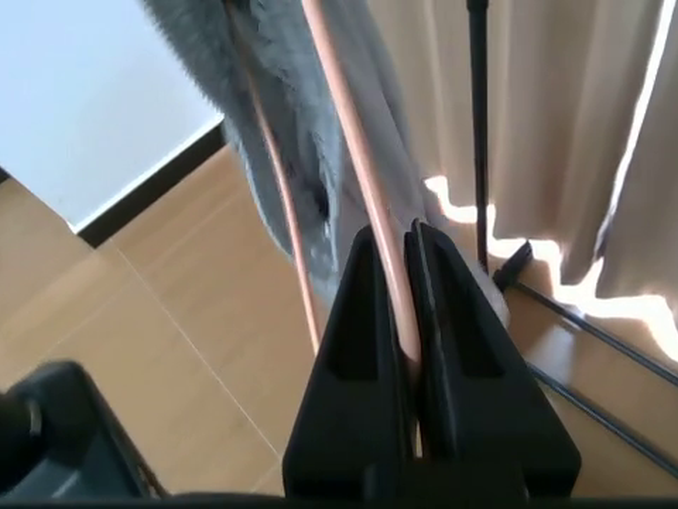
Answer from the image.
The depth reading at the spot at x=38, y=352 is 1.55 m.
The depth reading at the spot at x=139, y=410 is 1.30 m.
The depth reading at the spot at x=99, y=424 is 0.42 m.
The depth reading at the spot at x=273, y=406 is 1.17 m.
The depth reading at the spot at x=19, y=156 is 1.41 m.
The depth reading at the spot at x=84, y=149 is 1.54 m.
